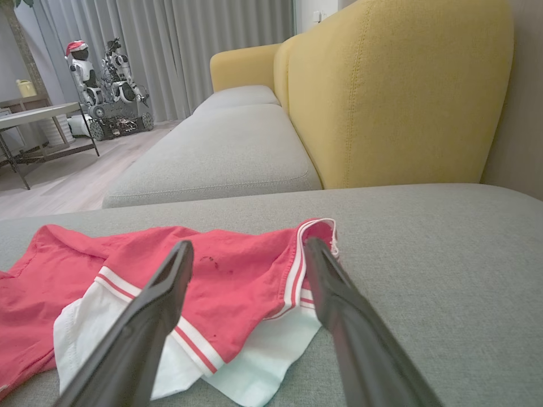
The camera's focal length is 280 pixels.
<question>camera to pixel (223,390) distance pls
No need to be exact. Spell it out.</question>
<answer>one hundred eighty-eight millimetres</answer>
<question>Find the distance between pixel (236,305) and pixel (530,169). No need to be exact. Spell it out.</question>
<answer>five hundred seventy-five millimetres</answer>
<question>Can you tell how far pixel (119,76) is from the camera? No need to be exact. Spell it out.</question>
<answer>three thousand fifty-two millimetres</answer>
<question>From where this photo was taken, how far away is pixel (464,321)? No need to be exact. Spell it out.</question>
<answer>two hundred thirty-three millimetres</answer>
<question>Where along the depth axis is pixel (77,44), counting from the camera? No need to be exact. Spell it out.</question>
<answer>three thousand two millimetres</answer>
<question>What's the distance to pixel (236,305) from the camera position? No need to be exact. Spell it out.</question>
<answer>two hundred twenty-one millimetres</answer>
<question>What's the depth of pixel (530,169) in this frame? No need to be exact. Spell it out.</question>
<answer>five hundred twelve millimetres</answer>
